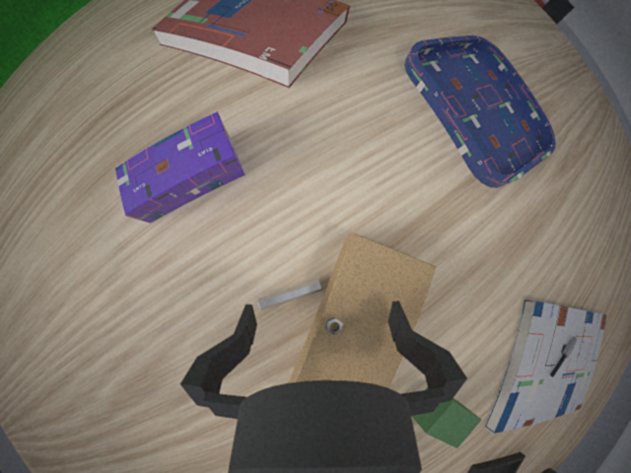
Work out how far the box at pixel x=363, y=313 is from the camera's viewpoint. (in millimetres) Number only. 168
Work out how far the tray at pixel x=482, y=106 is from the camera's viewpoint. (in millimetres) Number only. 223
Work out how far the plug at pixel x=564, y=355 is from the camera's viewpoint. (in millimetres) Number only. 182
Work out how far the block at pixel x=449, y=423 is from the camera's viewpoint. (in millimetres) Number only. 151
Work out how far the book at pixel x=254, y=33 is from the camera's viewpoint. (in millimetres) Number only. 186
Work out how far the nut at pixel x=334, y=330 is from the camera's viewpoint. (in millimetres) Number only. 162
